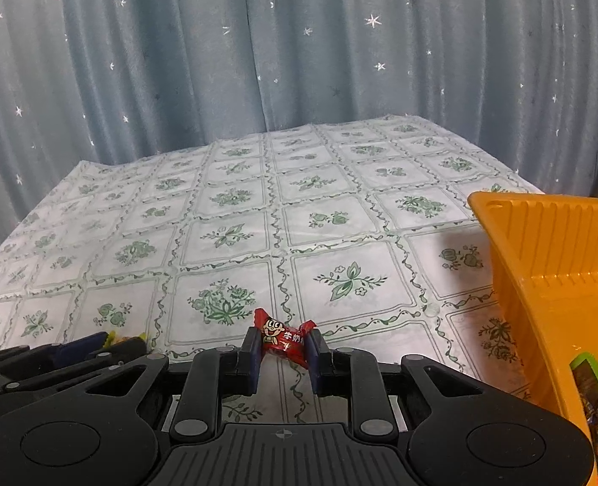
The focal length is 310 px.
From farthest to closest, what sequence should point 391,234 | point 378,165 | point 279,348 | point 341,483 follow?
point 378,165
point 391,234
point 279,348
point 341,483

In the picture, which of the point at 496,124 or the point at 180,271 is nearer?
the point at 180,271

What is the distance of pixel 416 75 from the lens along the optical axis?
590mm

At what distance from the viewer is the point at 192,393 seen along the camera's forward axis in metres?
0.066

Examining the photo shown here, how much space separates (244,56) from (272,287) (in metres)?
0.496

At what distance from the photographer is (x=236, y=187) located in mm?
396

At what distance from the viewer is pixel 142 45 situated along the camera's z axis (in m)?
0.514

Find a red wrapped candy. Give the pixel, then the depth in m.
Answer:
(284, 341), 0.133 m

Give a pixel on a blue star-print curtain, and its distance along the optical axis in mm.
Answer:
[284, 52], 557 mm

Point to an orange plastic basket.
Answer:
[547,247]

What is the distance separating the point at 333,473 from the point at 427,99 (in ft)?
2.617

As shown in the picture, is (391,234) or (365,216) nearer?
(391,234)

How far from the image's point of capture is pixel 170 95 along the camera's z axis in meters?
0.609

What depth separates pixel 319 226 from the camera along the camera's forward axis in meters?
0.302

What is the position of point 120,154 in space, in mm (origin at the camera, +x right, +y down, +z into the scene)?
(-404, -209, 620)

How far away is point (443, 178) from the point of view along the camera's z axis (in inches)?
14.10

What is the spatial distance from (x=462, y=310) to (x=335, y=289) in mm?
97

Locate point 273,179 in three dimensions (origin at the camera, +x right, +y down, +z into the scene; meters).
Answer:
(-0.032, -0.081, 0.399)

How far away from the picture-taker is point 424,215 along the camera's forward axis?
296mm

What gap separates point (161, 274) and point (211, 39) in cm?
46.6
